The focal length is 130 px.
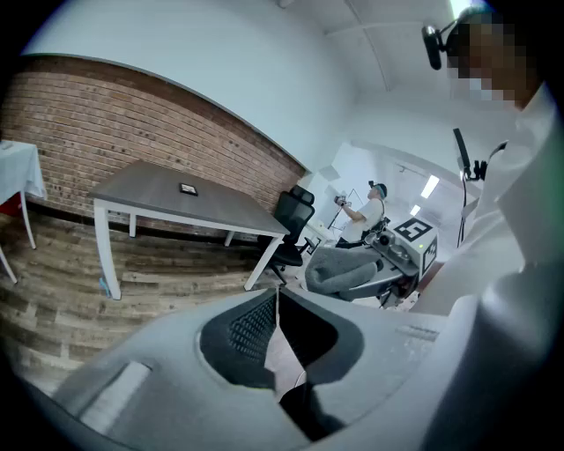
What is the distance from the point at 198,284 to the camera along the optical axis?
3.477 feet

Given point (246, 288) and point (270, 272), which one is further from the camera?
point (270, 272)

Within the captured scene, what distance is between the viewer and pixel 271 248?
3.824 ft

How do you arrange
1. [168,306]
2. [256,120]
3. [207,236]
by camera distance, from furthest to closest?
[207,236]
[256,120]
[168,306]

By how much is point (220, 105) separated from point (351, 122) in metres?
1.872

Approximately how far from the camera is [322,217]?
2588 mm

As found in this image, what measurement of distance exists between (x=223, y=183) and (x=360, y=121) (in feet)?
7.067

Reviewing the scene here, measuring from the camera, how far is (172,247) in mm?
1207

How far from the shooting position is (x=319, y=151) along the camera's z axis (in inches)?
67.82

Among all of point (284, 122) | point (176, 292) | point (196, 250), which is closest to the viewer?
point (176, 292)

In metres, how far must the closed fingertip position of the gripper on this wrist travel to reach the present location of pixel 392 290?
0.218

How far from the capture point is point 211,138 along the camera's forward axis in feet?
3.437

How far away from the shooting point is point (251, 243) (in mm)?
2106

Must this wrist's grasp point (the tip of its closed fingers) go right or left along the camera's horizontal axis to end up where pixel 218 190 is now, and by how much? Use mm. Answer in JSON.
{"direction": "left", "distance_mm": 569}

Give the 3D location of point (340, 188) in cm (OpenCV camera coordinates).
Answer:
(118.7, -69.8, 247.2)

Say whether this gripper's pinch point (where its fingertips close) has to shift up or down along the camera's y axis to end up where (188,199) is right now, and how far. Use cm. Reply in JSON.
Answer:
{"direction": "up", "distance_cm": 19.5}

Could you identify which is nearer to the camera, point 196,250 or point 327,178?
point 196,250

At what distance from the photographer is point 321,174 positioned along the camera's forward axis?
75.48 inches

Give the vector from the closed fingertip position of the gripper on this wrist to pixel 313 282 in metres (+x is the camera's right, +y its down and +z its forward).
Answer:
(0.036, 0.025, 0.059)

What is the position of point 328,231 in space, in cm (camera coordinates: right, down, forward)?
(75.3, 11.5, 204.6)

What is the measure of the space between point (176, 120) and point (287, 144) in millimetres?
1148

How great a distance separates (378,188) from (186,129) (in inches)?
89.47

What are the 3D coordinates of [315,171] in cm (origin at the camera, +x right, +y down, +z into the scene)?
(51.4, -77.4, 184.3)

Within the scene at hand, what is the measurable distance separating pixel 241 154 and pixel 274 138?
0.388 metres

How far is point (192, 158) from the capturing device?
1.041m

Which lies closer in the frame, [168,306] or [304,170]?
[168,306]

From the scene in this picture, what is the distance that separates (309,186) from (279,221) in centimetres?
70.2
